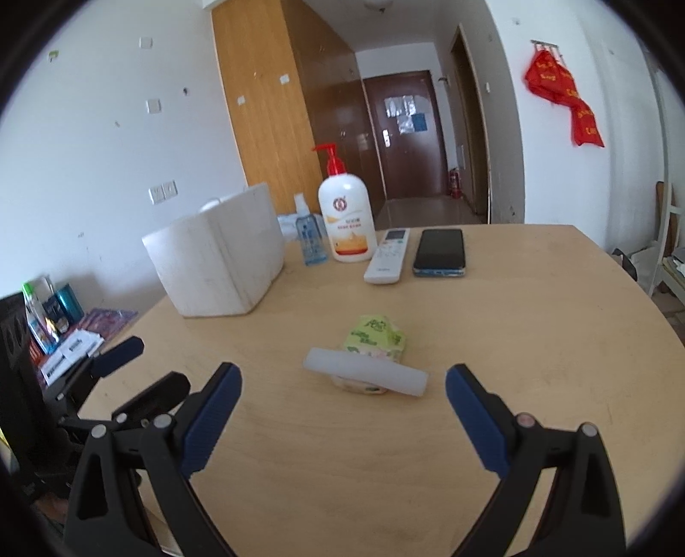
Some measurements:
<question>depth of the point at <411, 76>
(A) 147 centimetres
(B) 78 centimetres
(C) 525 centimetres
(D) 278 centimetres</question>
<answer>D</answer>
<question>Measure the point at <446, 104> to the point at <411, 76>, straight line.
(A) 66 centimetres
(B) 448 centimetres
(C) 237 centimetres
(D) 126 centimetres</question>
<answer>A</answer>
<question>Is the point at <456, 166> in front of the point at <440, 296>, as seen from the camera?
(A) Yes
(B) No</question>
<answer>B</answer>
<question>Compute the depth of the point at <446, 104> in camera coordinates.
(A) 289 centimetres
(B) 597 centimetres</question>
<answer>A</answer>
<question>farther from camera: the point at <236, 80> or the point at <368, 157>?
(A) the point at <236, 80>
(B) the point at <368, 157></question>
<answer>B</answer>
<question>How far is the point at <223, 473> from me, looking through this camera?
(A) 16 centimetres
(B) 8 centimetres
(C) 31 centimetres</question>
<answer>A</answer>
